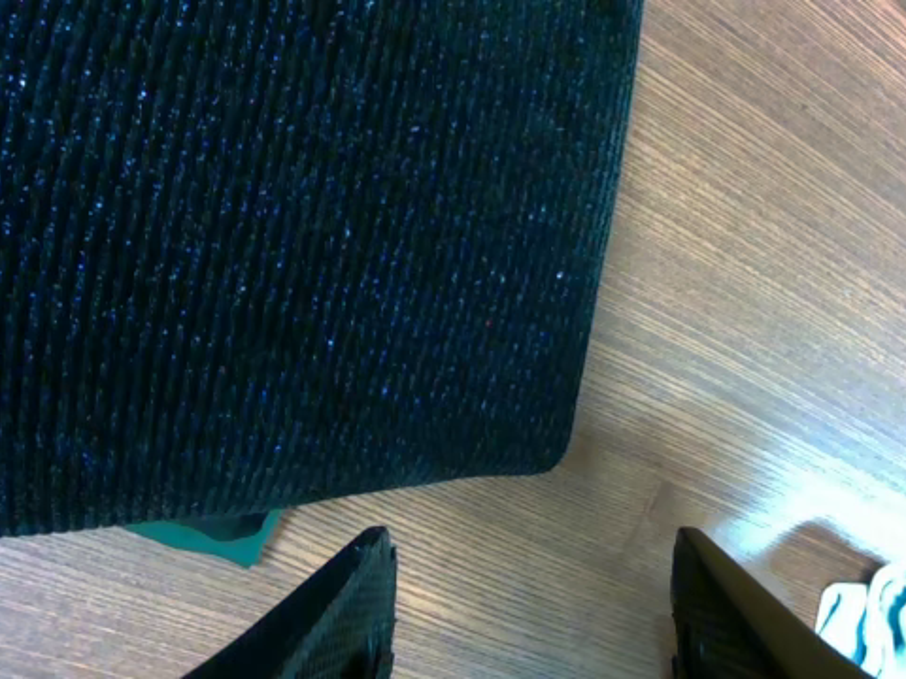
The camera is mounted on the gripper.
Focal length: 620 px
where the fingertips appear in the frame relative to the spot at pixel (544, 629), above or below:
Above.
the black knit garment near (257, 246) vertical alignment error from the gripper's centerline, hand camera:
Up by 1.6 inches.
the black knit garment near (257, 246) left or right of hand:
Left.
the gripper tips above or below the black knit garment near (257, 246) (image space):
Below.
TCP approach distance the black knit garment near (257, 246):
1.3 inches.
